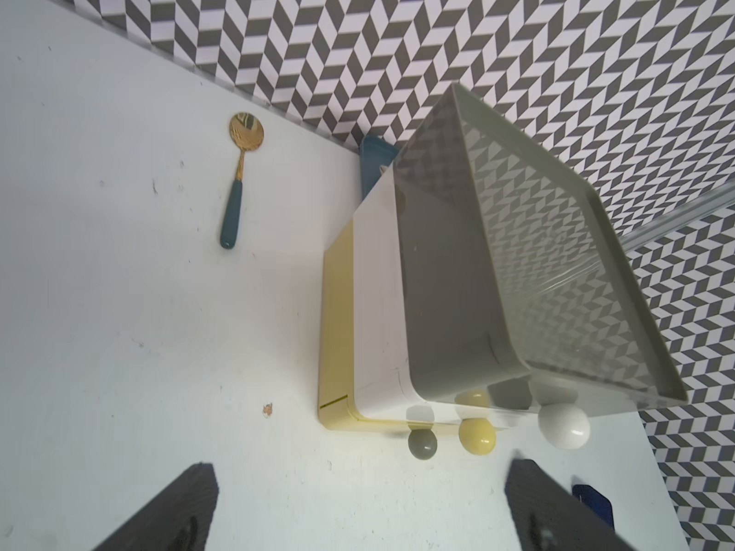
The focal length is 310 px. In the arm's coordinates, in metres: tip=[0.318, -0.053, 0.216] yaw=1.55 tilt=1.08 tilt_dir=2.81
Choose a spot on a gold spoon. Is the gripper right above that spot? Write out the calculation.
Gold spoon: at (245, 127)
Spot straight below the gripper: (222, 479)
Error right in the image ~ -0.047 m (measured in the arm's xy plane; from this camera angle, the point appears right of the landing spot)
Error up in the image ~ 0.370 m
Image right, in the arm's axes = (cos(yaw), sin(yaw)) = (cos(1.55), sin(1.55)) = (0.021, 1.000)
Image up, in the arm's axes = (-sin(yaw), cos(yaw)) = (-1.000, 0.021)
Move = error right * image right + error up * image up = -0.047 * (0.021, 1.000) + 0.370 * (-1.000, 0.021) = (-0.371, -0.039) m
New position = tip + move = (0.318, -0.053) + (-0.371, -0.039) = (-0.053, -0.092) m
Distance to move = sqrt((-0.371)**2 + (-0.039)**2) = 0.373 m
Lined up (within 0.02 m)? 0.373 >= 0.02, so no
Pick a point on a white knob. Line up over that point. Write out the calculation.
White knob: at (563, 421)
Spot straight below the gripper: (222, 479)
Error right in the image ~ 0.183 m
Error up in the image ~ 0.030 m
Image right, in the arm's axes = (cos(yaw), sin(yaw)) = (cos(1.55), sin(1.55)) = (0.021, 1.000)
Image up, in the arm's axes = (-sin(yaw), cos(yaw)) = (-1.000, 0.021)
Move = error right * image right + error up * image up = 0.183 * (0.021, 1.000) + 0.030 * (-1.000, 0.021) = (-0.026, 0.184) m
New position = tip + move = (0.318, -0.053) + (-0.026, 0.184) = (0.292, 0.131) m
Distance to move = sqrt((-0.026)**2 + 0.184**2) = 0.186 m
Lined up to begin with (within 0.02 m)? 0.186 >= 0.02, so no
